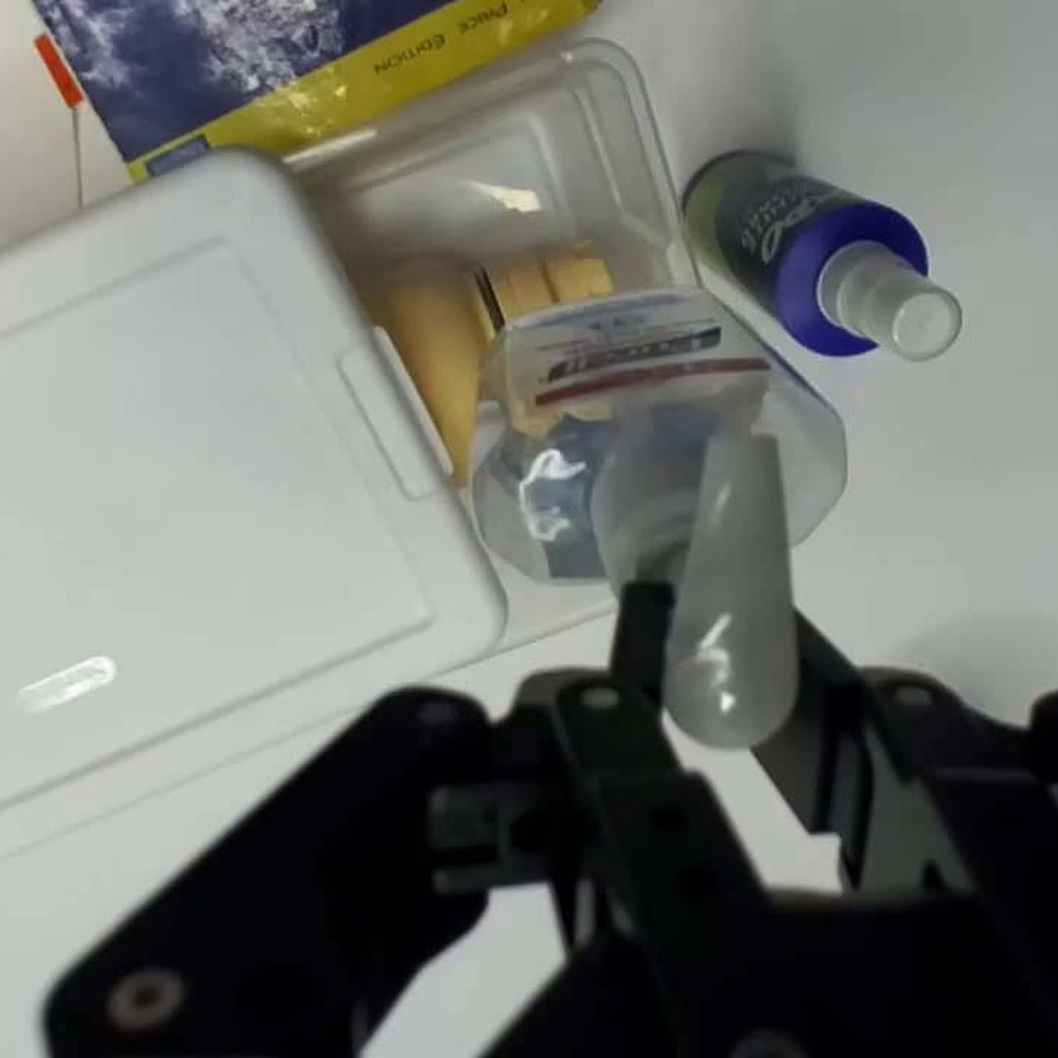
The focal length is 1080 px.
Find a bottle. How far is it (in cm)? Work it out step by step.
Position in the image: (825, 254)
Endpoints: (790, 334), (852, 194)
Size in the image = sqrt((852 - 790)^2 + (334 - 194)^2) = 153 px
True size: about 4.7 cm
Depth = focal length * true size / size in the image = 1080 * 4.7 / 153 = 33.2 cm
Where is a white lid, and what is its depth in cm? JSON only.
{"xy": [41, 545], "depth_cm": 37.6}
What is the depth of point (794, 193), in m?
0.378
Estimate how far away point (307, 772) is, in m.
0.112
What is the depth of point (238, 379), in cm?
35.7
